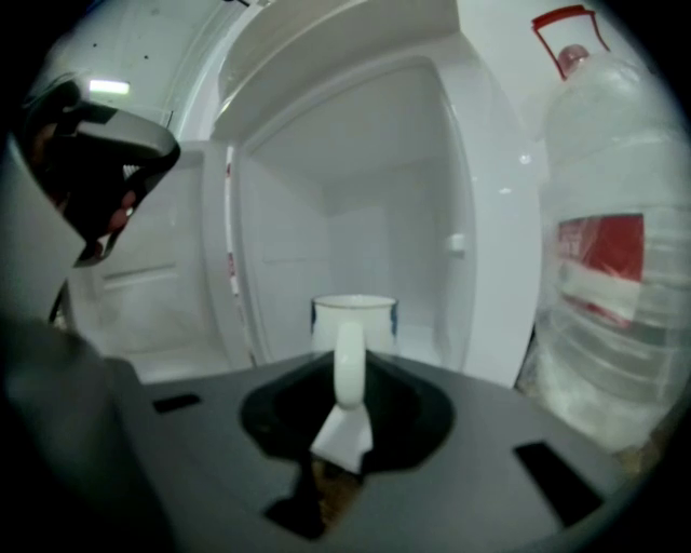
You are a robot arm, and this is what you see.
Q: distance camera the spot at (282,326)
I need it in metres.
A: I'd say 0.227m.
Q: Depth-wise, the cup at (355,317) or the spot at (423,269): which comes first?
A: The nearer one is the cup at (355,317).
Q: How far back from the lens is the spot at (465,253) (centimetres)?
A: The camera is 9.1cm from the spot at (465,253).
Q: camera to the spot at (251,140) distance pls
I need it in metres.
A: Its depth is about 0.151m.
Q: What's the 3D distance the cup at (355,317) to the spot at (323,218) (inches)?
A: About 9.5in.
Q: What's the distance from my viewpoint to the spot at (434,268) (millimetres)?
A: It's 230mm away.
